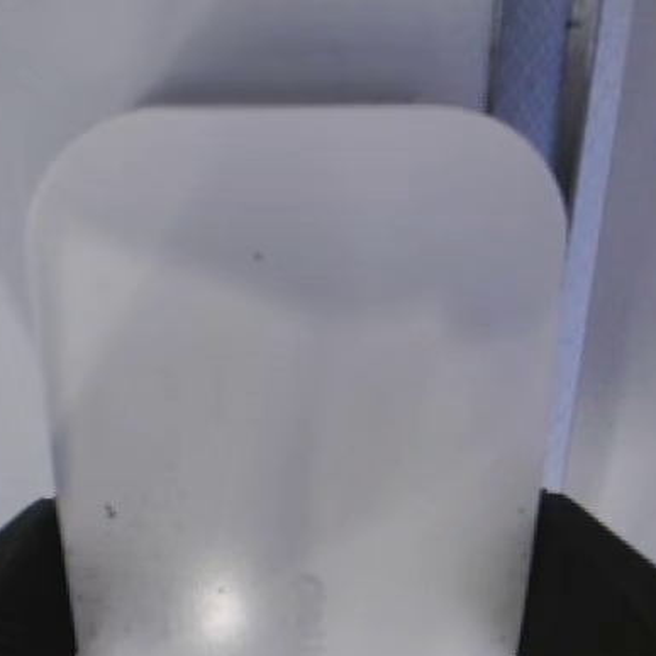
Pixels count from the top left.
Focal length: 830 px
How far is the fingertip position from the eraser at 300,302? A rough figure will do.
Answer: approx 4 centimetres
